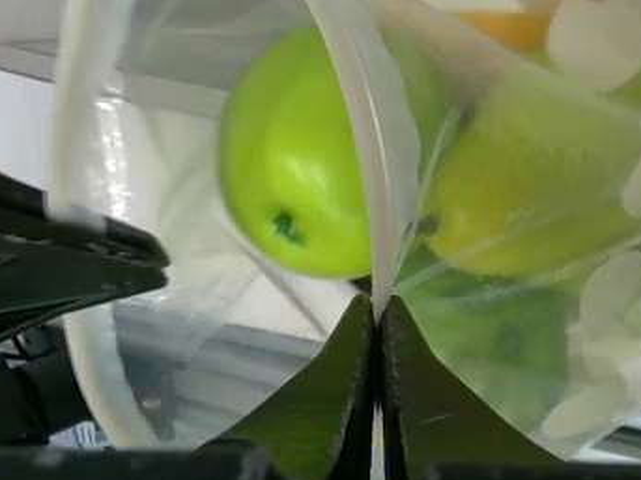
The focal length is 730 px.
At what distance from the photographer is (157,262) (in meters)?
0.205

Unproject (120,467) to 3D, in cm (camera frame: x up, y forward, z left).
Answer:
(-1.0, 3.4, 0.9)

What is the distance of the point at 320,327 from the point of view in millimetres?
475

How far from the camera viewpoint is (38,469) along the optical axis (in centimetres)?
3.4

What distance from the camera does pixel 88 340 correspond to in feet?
0.708

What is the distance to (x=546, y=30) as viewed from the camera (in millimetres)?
241

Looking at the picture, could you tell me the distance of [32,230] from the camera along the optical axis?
189 mm

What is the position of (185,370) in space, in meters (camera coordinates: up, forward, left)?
(-0.097, 0.572, 0.105)

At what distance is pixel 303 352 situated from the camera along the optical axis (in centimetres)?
49.0

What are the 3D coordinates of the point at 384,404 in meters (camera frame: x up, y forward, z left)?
(-0.020, 0.091, -0.008)

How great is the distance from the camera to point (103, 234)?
20.1cm

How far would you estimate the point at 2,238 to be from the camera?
0.184m
